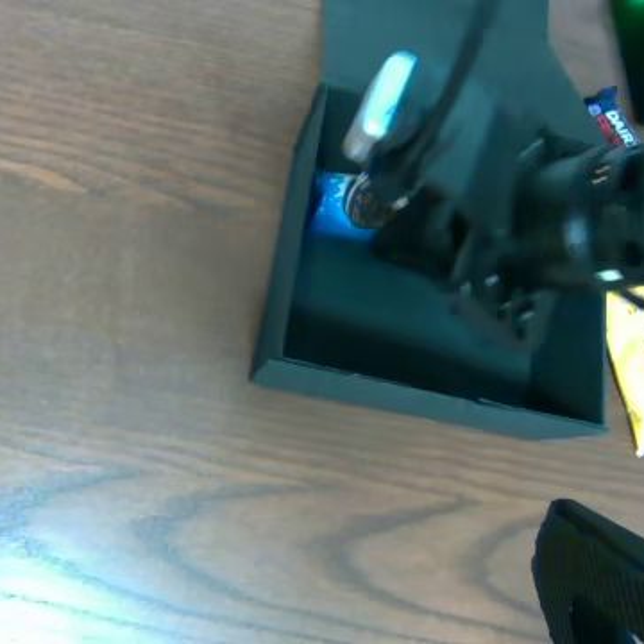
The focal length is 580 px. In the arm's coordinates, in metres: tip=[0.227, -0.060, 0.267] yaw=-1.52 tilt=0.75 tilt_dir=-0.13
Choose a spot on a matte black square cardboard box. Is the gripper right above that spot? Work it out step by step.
Matte black square cardboard box: at (367, 346)
Going straight down, the gripper lands at: (181, 499)
Gap right in the image ≈ 0.122 m
Gap up in the image ≈ 0.102 m
Image right, in the arm's axes = (cos(yaw), sin(yaw)) = (cos(-1.52), sin(-1.52)) = (0.051, -0.999)
Image up, in the arm's axes = (-sin(yaw), cos(yaw)) = (0.999, 0.051)
Move = gap right · image right + gap up · image up = 0.122 · (0.051, -0.999) + 0.102 · (0.999, 0.051) = (0.108, -0.117) m
Target = tip + move = (0.227, -0.060) + (0.108, -0.117) = (0.335, -0.177) m
Length of the move = √(0.108² + (-0.117)²) = 0.159 m
Lined up (within 0.02 m)? 0.159 ≥ 0.02, so no
